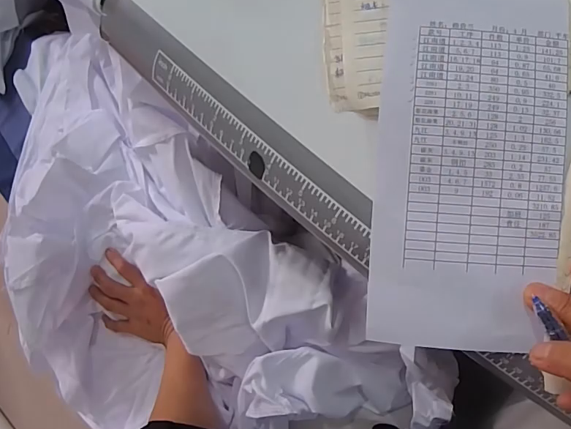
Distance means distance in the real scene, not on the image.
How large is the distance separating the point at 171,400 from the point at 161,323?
0.486ft

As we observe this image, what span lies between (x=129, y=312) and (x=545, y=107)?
1.592ft

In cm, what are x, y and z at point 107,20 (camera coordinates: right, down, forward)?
(-15.6, -14.9, 32.5)

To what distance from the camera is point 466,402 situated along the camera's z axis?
40.7cm

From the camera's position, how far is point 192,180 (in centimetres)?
42.9

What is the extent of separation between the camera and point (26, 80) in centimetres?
72.8

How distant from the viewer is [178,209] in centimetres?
46.0

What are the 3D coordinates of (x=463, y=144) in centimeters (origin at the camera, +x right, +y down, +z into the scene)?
(9.2, -3.7, 22.2)

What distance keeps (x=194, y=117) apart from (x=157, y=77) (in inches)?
1.80

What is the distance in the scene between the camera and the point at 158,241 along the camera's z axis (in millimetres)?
411

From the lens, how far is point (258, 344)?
0.419 meters

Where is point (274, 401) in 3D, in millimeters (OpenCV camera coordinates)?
(-18, 160, 372)

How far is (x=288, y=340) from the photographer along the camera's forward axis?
1.442 feet

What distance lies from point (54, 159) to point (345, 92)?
16.56 inches

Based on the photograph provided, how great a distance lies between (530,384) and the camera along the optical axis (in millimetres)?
221

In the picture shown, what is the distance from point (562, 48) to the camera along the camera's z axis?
200 millimetres

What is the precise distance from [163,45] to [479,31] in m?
0.206
